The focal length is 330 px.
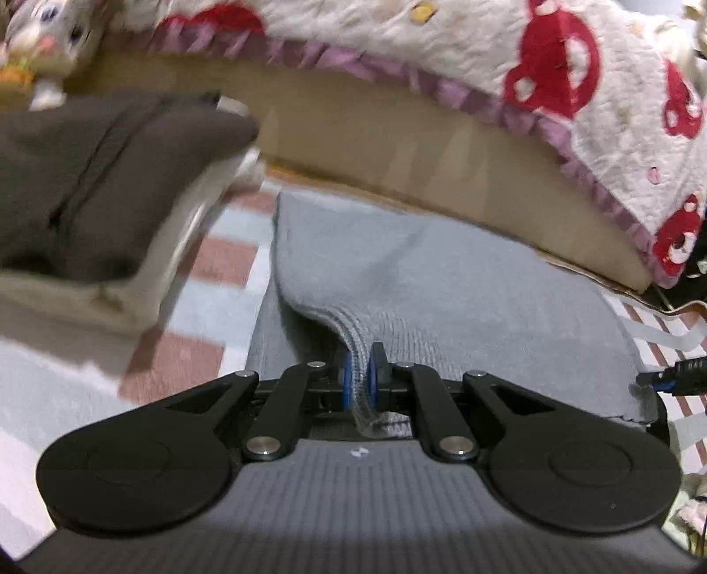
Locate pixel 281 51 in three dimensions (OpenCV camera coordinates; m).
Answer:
(-0.109, -0.327, 0.381)

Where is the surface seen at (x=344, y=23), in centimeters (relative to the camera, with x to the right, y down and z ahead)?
(-1.8, -35.4, 35.4)

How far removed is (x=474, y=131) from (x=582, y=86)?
21.9 cm

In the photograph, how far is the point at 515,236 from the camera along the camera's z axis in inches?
23.13

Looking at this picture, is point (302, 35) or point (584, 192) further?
point (584, 192)

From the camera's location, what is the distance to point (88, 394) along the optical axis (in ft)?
0.530

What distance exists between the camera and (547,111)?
1.346ft

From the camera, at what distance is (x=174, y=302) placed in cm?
24.4

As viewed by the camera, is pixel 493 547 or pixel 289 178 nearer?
pixel 493 547

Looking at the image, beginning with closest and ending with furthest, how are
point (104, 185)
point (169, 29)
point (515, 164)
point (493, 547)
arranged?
point (493, 547) → point (104, 185) → point (169, 29) → point (515, 164)

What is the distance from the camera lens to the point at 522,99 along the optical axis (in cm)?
40.9

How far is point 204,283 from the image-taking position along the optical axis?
0.271 m

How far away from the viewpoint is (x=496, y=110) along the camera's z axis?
0.431 m

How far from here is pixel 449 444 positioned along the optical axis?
61 millimetres

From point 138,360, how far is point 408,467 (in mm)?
222

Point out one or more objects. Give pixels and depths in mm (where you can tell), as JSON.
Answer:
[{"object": "white quilt", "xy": [442, 39], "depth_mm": 365}, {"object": "plush toy", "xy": [48, 26]}, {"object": "brown garment", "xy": [110, 176], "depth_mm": 156}]

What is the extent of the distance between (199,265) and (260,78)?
0.312 metres

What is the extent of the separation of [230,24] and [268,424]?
0.519 metres
